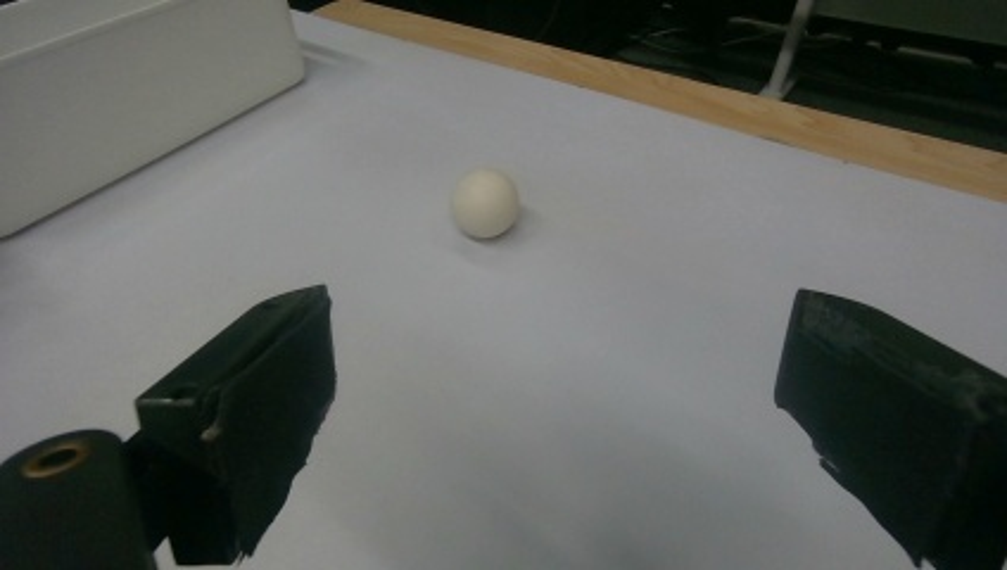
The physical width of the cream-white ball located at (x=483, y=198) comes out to 3.8 centimeters.
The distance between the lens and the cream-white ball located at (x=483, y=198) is 28.6 centimeters.
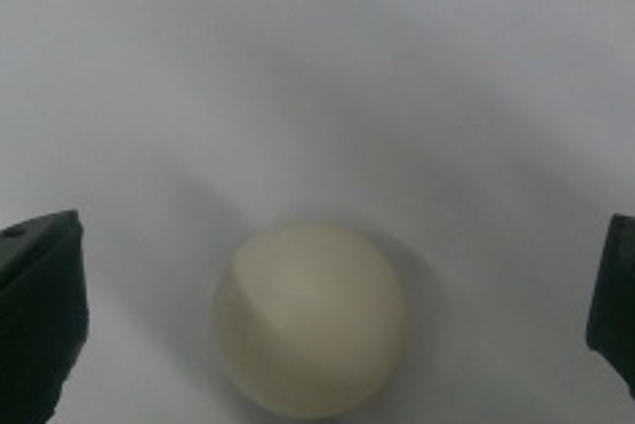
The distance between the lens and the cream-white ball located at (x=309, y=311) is 10.9 centimeters.
